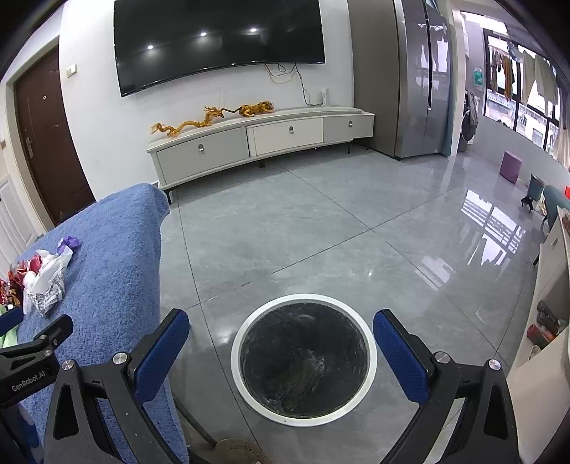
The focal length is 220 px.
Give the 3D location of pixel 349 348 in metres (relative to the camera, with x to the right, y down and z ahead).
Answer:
(0.139, 0.206, 0.403)

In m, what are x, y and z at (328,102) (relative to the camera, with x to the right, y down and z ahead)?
(0.435, -1.331, 1.654)

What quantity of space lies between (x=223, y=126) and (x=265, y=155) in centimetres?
38.4

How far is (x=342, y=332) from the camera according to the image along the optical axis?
0.414 metres

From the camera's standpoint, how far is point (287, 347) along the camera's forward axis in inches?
18.30

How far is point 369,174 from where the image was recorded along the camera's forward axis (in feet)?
4.662

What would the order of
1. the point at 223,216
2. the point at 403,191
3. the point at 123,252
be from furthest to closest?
the point at 403,191 → the point at 223,216 → the point at 123,252

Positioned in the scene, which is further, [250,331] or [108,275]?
[250,331]

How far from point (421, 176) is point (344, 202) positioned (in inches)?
34.15

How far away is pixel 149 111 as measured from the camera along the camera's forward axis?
1.086 metres

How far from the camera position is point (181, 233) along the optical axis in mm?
1054

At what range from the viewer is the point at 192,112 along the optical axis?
49.04 inches

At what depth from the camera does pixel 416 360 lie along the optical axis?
6.3 centimetres

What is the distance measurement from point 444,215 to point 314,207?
803mm

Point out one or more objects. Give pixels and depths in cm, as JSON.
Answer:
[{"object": "grey tiled floor", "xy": [320, 221], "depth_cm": 103.7}, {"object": "round bin", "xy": [304, 355], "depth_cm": 48.1}]

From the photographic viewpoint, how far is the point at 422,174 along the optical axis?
1445mm

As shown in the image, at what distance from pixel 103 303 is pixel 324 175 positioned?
4.727ft

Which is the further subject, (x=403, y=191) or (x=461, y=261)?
(x=403, y=191)
